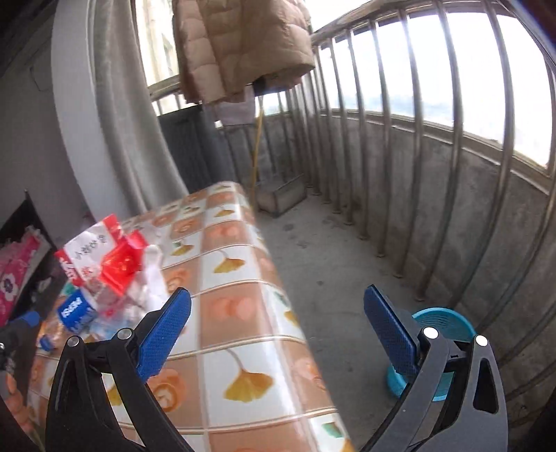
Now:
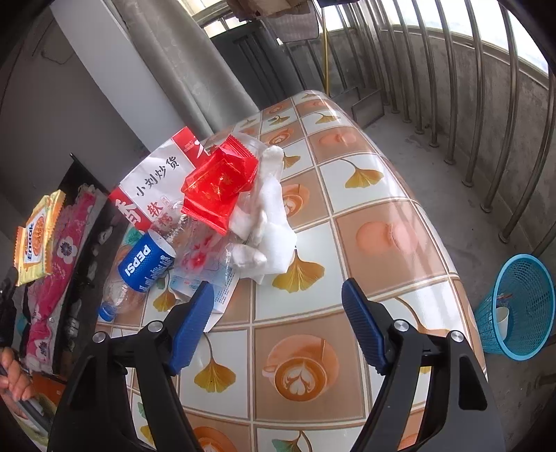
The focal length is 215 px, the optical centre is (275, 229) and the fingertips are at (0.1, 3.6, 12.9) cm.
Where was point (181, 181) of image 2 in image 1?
[102, 257]
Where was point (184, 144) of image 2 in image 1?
[111, 227]
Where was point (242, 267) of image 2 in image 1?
[133, 320]
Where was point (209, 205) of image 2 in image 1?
[116, 277]
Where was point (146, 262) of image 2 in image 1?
[77, 310]
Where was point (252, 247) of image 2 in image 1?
[140, 308]
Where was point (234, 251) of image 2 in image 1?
[131, 310]
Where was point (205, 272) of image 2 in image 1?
[113, 321]
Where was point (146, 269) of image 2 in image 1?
[76, 315]
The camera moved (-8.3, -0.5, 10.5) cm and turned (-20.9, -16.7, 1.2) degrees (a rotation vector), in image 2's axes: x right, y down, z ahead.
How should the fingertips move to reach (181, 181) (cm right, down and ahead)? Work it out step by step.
In image 1: (102, 257)
Lens distortion: too large to triangulate
Depth ≈ 30.1 cm
Right of the camera ≈ -14.5 cm
Down from the camera ≈ -7.4 cm
From the fingertips = (right, down, depth) − fingertips = (-14.5, -7.4, 30.1) − (0.1, 3.6, 12.9) = (-14.6, -11.0, 17.2) cm
Between the fingers? no
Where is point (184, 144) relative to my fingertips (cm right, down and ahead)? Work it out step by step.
In image 1: (111, 227)
Lens distortion: too large to triangulate
Depth ≈ 27.2 cm
Right of the camera ≈ -13.2 cm
Down from the camera ≈ -12.2 cm
From the fingertips = (right, down, depth) − fingertips = (-13.2, -12.2, 27.2) − (0.1, 3.6, 12.9) = (-13.3, -15.8, 14.3) cm
Between the fingers? no
